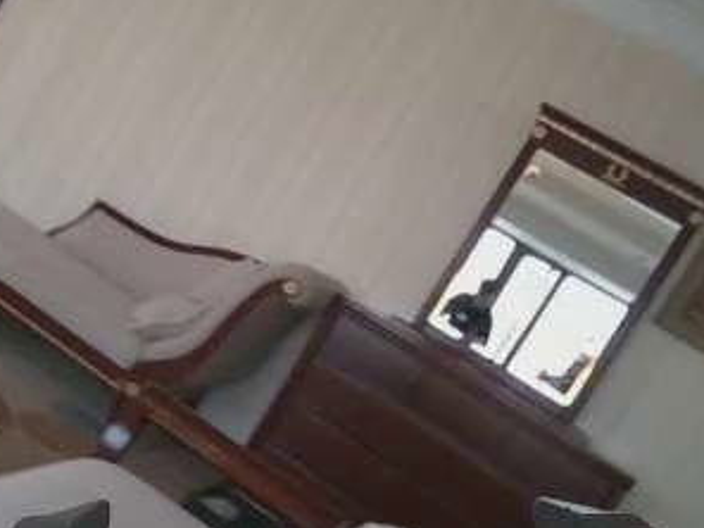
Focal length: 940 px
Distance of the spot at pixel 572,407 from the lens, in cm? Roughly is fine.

354 cm

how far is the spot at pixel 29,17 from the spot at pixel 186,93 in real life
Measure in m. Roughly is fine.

0.84 m

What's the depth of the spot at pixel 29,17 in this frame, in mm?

4097 mm

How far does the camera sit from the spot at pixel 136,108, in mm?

3971 mm

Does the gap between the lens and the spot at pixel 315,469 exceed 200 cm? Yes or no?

yes

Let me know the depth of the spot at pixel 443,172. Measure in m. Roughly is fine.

3.73 m

